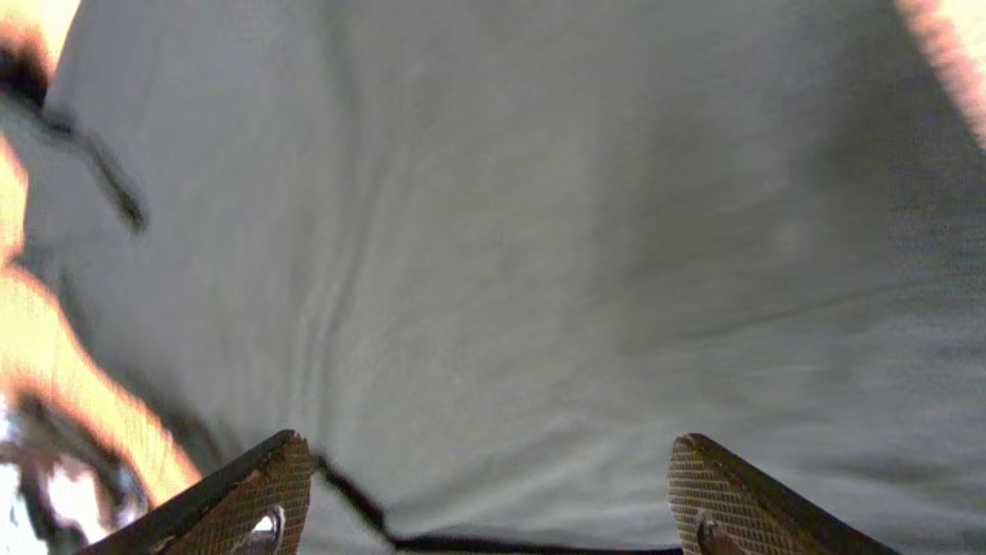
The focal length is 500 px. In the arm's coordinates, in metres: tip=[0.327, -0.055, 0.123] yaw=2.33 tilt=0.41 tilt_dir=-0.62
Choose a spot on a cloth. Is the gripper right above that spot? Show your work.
Cloth: pixel (556, 232)
Going straight down, the gripper lands at: (620, 215)
Gap right in the image ≈ -0.025 m
Gap up in the image ≈ -0.012 m
Image right, in the arm's axes = (cos(yaw), sin(yaw)) = (cos(2.33), sin(2.33)) = (-0.688, 0.725)
Image up, in the arm's axes = (-sin(yaw), cos(yaw)) = (-0.725, -0.688)
Move = gap right * image right + gap up * image up = -0.025 * (-0.688, 0.725) + (-0.012) * (-0.725, -0.688) = (0.026, -0.010) m
New position = tip + move = (0.327, -0.055) + (0.026, -0.010) = (0.353, -0.065) m
Length of the move = sqrt(0.026^2 + (-0.010)^2) = 0.028 m
Lined up (within 0.02 m)? 0.028 >= 0.02, so no
